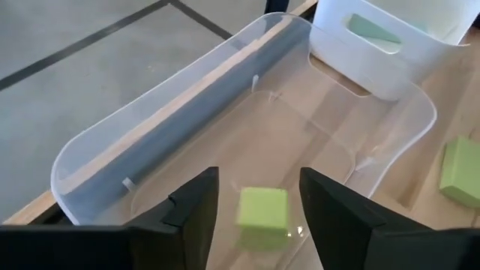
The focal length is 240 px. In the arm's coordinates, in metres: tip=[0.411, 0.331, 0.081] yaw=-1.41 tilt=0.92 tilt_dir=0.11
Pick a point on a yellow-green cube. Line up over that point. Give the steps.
Yellow-green cube: pixel (262, 210)
Going straight down, the gripper lands at: (251, 214)
Gap right in the picture: about 0.008 m
Gap up in the picture: about 0.003 m
Picture right, in the arm's axes = (cos(yaw), sin(yaw)) = (cos(-1.41), sin(-1.41)) = (0.160, -0.987)
Picture up, in the arm's axes = (-sin(yaw), cos(yaw)) = (0.987, 0.160)
Move = gap right * picture right + gap up * picture up = 0.008 * (0.160, -0.987) + 0.003 * (0.987, 0.160) = (0.004, -0.007) m
Target = tip + move = (0.411, 0.331) + (0.004, -0.007) = (0.415, 0.324) m
Length of the move = sqrt(0.004^2 + (-0.007)^2) = 0.008 m
Lined up to begin with (within 0.02 m)? 0.008 < 0.02, so yes
